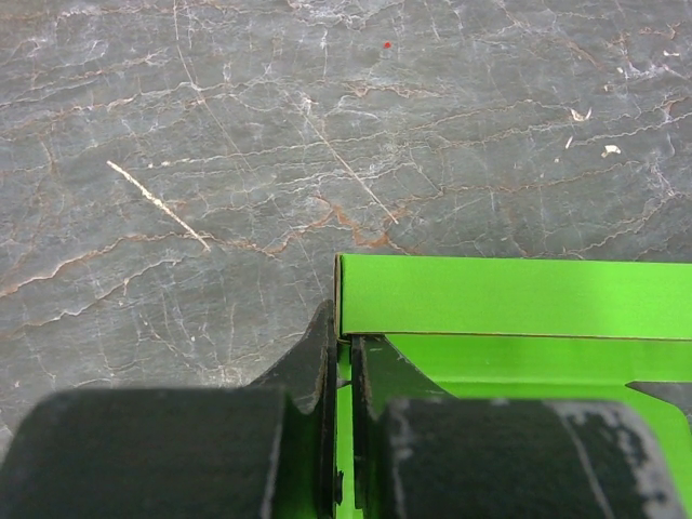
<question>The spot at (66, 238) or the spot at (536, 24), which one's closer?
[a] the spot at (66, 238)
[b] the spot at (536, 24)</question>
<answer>[a]</answer>
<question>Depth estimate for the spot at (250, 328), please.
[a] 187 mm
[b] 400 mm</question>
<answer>[a]</answer>
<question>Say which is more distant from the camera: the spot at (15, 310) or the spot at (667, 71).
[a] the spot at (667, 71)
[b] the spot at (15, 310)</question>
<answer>[a]</answer>
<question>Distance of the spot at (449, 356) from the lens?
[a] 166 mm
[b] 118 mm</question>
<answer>[a]</answer>
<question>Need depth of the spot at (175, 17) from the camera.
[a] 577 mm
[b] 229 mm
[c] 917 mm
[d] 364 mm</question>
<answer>[b]</answer>
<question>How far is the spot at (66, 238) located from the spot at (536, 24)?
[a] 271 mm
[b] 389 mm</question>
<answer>[a]</answer>
